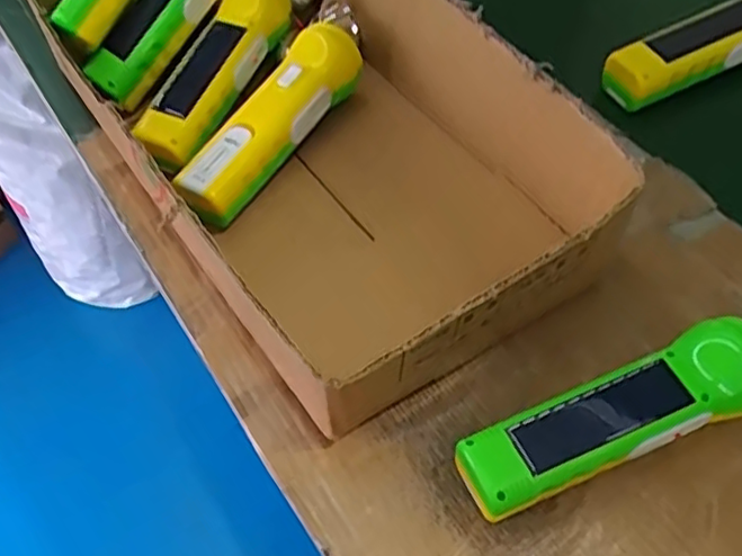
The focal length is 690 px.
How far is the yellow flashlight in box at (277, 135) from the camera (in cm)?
47.5
